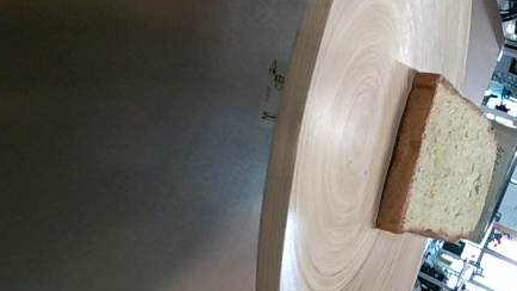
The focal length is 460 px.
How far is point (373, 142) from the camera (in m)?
0.26
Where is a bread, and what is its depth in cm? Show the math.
Position in the image: (446, 147)
Opposite edges: (424, 234), (460, 94)
Size in the image = sqrt((460 - 424)**2 + (234 - 94)**2) = 145 px
Actual size ~ 9.7 cm
Distance from the camera = focal length * actual size / size in the image = 460 * 9.7 / 145 = 30.8 cm
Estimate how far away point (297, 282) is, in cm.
20.5
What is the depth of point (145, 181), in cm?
28.2
